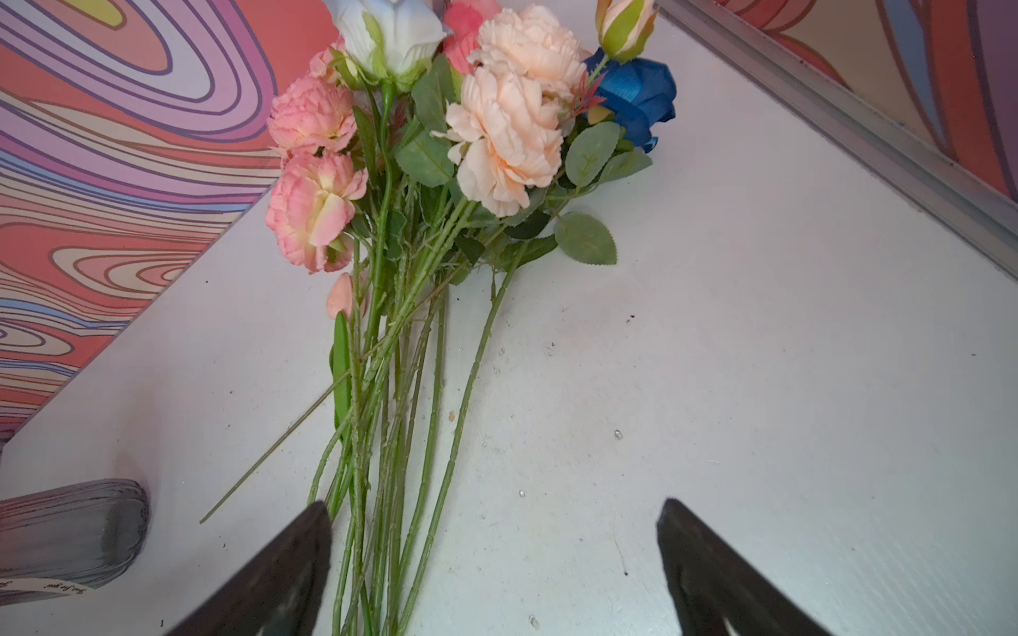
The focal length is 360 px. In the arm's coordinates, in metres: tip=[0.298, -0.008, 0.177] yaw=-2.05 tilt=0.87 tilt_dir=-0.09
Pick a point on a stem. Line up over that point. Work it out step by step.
Stem: pixel (485, 334)
Going straight down, the gripper lands at: (585, 473)
Error right in the picture ~ -0.064 m
Error up in the picture ~ 0.092 m
Picture right, in the arm's axes = (cos(yaw), sin(yaw)) = (cos(-2.05), sin(-2.05)) = (-0.461, -0.887)
Picture up, in the arm's axes = (-sin(yaw), cos(yaw)) = (0.887, -0.461)
Move = error right * picture right + error up * picture up = -0.064 * (-0.461, -0.887) + 0.092 * (0.887, -0.461) = (0.111, 0.014) m
Goal = tip + move = (0.298, -0.008) + (0.111, 0.014) = (0.409, 0.006) m
Distance to move = sqrt(0.111**2 + 0.014**2) = 0.112 m
Already lined up (within 0.02 m)? 0.112 >= 0.02, so no
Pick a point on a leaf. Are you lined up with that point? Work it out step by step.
Leaf: pixel (585, 239)
Going straight down, the gripper lands at: (585, 473)
Error right in the picture ~ 0.015 m
Error up in the picture ~ 0.158 m
Picture right, in the arm's axes = (cos(yaw), sin(yaw)) = (cos(-2.05), sin(-2.05)) = (-0.461, -0.887)
Picture up, in the arm's axes = (-sin(yaw), cos(yaw)) = (0.887, -0.461)
Move = error right * picture right + error up * picture up = 0.015 * (-0.461, -0.887) + 0.158 * (0.887, -0.461) = (0.133, -0.086) m
Goal = tip + move = (0.298, -0.008) + (0.133, -0.086) = (0.431, -0.094) m
Distance to move = sqrt(0.133**2 + (-0.086)**2) = 0.158 m
Lined up (within 0.02 m)? 0.158 >= 0.02, so no
